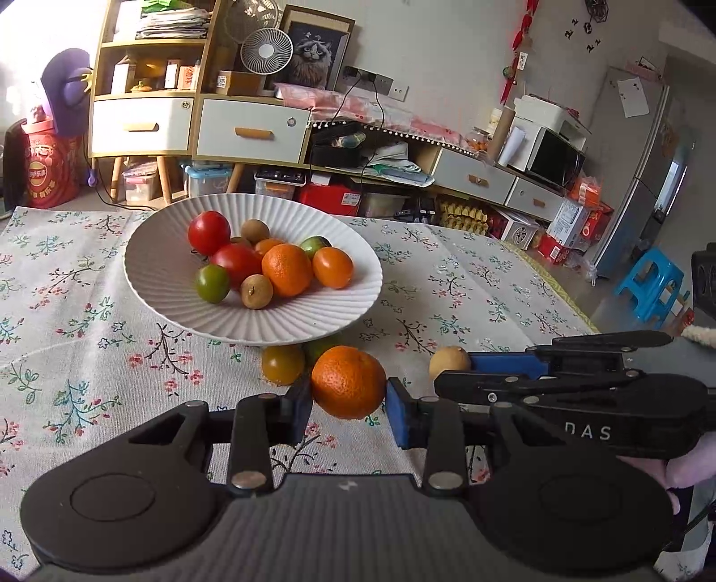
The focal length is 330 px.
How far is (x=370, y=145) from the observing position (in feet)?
3.820

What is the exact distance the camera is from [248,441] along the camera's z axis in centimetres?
7.5

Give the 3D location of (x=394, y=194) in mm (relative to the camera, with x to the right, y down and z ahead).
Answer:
(194, -464, 1312)

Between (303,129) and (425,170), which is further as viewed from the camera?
(425,170)

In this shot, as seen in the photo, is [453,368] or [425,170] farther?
[425,170]

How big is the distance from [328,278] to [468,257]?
0.275m

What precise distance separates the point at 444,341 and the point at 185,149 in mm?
1039

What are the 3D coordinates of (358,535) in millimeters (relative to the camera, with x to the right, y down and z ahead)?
(2, 37, 45)

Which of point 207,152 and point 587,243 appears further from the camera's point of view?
point 587,243

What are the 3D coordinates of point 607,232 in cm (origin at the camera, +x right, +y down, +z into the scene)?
(165.7, -47.3, 160.7)

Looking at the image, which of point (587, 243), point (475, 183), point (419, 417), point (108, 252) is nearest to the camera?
point (419, 417)

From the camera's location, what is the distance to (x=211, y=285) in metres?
0.220

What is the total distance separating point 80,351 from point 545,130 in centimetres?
172.9

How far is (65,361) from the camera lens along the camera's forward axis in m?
0.164

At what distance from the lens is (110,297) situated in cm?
21.6

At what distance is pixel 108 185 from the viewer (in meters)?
0.925

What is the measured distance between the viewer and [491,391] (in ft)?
0.504

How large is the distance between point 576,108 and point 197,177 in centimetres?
216.0

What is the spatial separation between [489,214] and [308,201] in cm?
95.5

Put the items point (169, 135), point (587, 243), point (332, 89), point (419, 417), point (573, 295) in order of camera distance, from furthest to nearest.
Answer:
point (587, 243) → point (573, 295) → point (332, 89) → point (169, 135) → point (419, 417)

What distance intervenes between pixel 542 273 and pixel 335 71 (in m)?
1.129

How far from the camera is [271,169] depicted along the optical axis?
110.7 centimetres

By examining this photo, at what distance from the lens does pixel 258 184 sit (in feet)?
3.676
